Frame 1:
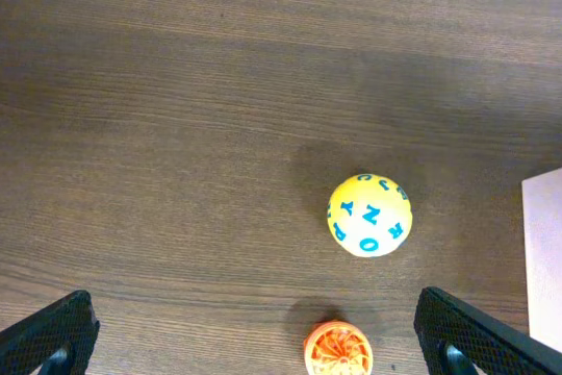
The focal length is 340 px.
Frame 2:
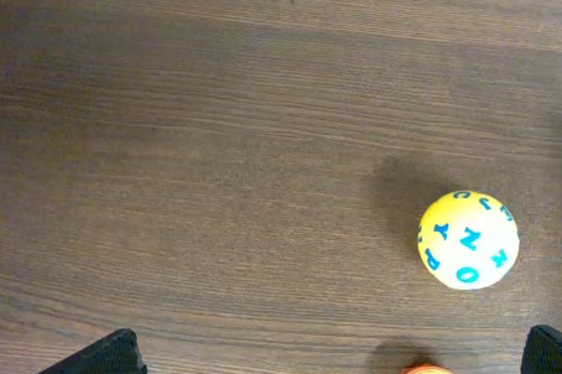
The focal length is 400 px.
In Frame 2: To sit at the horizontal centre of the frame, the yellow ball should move left.
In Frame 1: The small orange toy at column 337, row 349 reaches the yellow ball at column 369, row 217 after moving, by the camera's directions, 20 mm right, 103 mm up and 13 mm back.
